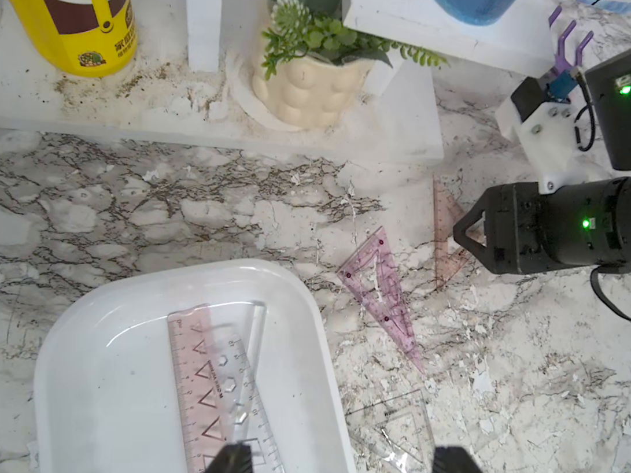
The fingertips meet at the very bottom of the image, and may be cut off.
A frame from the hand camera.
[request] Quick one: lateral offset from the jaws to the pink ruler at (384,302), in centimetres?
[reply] 4.0 to the right
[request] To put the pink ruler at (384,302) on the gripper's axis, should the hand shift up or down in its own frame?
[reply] down
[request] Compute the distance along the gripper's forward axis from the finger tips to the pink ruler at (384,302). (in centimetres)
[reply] 23.3
